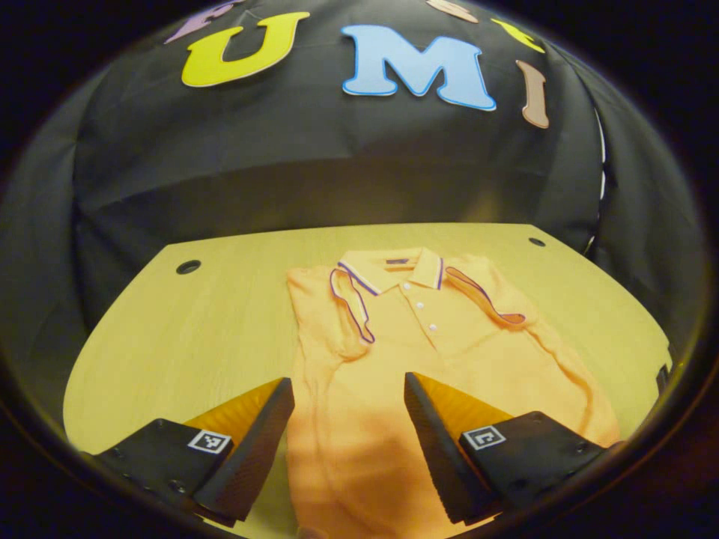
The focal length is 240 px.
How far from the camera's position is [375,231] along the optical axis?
1.843 feet

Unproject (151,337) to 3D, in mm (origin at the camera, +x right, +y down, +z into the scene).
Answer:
(-301, 111, 235)

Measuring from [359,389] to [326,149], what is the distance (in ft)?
1.68

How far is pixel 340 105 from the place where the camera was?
416mm

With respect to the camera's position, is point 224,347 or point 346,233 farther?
point 346,233

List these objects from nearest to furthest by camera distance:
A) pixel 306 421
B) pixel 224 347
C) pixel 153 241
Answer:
1. pixel 306 421
2. pixel 224 347
3. pixel 153 241

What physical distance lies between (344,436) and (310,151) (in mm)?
562

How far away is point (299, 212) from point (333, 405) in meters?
0.48

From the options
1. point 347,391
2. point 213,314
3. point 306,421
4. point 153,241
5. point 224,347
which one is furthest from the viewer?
point 153,241

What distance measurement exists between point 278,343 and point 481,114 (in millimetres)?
733

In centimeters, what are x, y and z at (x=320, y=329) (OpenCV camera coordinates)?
(-4.8, 8.4, 28.5)

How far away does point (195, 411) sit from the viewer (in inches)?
6.28

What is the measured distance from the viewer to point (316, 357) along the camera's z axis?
9.67 inches

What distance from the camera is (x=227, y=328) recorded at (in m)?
0.28

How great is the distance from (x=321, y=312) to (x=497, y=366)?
0.24m

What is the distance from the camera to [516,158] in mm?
527

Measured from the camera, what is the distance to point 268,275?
1.306 ft

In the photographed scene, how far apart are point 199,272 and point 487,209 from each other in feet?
2.50

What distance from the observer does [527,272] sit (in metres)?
0.42

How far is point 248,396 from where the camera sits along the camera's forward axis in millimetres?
103

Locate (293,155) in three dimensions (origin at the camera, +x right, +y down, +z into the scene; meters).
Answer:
(-0.143, -0.289, 0.462)

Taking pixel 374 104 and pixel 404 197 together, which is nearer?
pixel 374 104

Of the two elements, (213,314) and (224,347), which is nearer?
(224,347)
